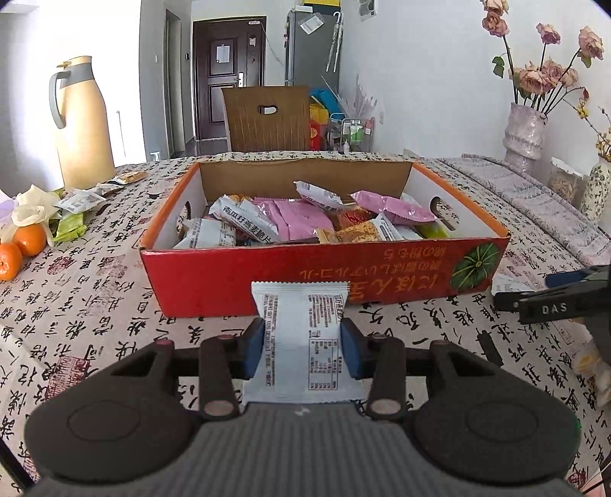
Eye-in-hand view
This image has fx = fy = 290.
How long would a straight line from the spot at (x=323, y=106) to the spot at (x=159, y=183) be? Measure in inches.
about 95.1 inches

Is the spot at (x=323, y=106) at less than 200 inches from the camera? Write 1 for yes and 0 for no.
1

Quick one: the spot at (x=249, y=369) nearer the lens than the spot at (x=124, y=240)? Write 1 for yes and 0 for no.
1

Out of the spot at (x=154, y=65) and the spot at (x=159, y=183), which one is the farther away?
the spot at (x=154, y=65)

How far does the spot at (x=369, y=150) lie from the point of view of this shot? Measure in inches.
about 82.6 inches

How far is the spot at (x=249, y=369) from the spot at (x=124, y=240)? Measure in inches.
about 12.5 inches

